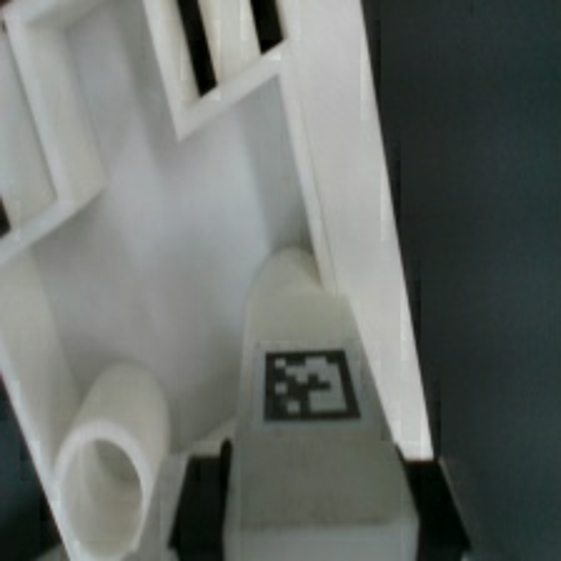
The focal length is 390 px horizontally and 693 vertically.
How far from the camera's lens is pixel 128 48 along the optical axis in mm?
135

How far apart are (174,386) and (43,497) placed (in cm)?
5.9

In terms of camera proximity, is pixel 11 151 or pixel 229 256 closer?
pixel 11 151

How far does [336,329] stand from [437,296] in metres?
0.08

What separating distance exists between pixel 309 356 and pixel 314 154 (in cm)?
4.3

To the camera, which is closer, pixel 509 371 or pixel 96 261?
pixel 96 261

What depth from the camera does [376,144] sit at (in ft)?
0.39

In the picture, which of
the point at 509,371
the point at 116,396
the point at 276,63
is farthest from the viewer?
the point at 509,371

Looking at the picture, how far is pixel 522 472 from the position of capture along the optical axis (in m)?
0.17

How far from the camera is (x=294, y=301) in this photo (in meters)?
0.10

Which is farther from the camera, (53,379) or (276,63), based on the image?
(53,379)

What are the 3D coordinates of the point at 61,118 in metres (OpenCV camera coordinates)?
(-0.068, -0.027, 0.120)

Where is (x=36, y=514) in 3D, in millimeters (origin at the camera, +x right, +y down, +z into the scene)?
(-101, 54, 161)

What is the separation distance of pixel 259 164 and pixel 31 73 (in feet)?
0.23

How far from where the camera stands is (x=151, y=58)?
0.14 metres

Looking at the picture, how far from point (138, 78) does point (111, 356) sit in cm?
6.0

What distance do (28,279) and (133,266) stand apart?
0.04 m

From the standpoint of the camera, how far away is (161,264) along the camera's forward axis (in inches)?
5.81

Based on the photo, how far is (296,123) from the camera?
0.382ft

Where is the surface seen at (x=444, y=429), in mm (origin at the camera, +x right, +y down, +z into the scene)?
(68, 37, 168)

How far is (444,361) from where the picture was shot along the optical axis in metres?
0.16

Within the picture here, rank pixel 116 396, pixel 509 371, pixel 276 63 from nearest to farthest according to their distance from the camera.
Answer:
pixel 276 63, pixel 116 396, pixel 509 371

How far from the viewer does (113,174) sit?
141 mm
